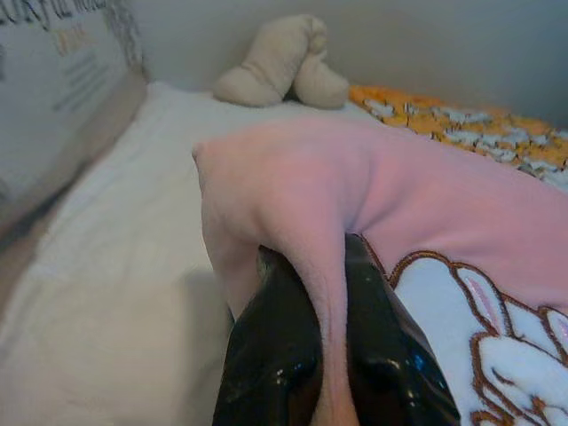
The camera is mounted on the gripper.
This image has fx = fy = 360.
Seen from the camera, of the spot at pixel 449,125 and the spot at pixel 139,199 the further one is the spot at pixel 449,125.
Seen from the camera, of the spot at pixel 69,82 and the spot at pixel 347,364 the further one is the spot at pixel 69,82.
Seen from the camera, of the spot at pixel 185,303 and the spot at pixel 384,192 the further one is the spot at pixel 185,303.
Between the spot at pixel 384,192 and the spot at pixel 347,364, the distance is 68 mm.
